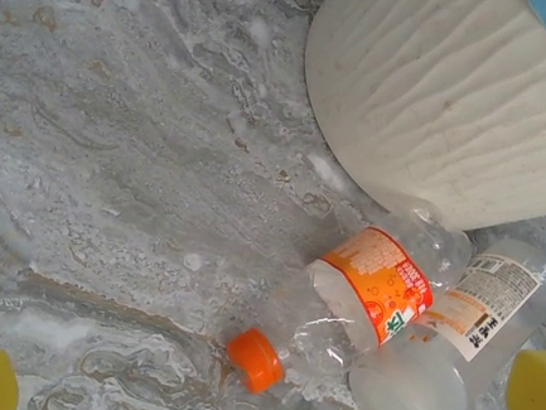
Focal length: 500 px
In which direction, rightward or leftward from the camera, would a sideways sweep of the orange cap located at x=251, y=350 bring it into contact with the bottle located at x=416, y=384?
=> Rightward.
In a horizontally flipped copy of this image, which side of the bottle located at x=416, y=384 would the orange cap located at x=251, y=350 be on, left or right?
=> Right.
